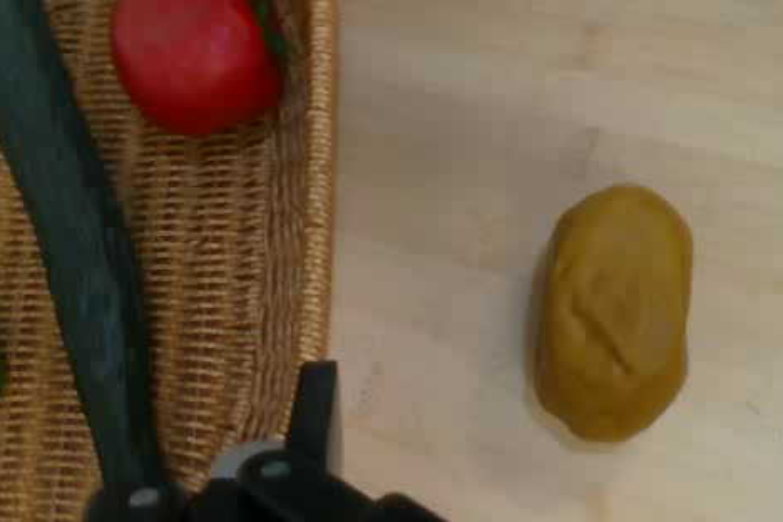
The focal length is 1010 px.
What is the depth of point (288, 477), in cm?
12.7
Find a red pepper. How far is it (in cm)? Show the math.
Pixel: (198, 47)
Opposite edges: (117, 68), (275, 15)
Apparent size = √((275 − 117)² + (68 − 15)²) = 167 px
True size ≈ 6.7 cm
Depth = focal length × true size / apparent size = 1010 × 6.7 / 167 = 40.5 cm
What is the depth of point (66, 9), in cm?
49.5
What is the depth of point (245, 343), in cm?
41.4
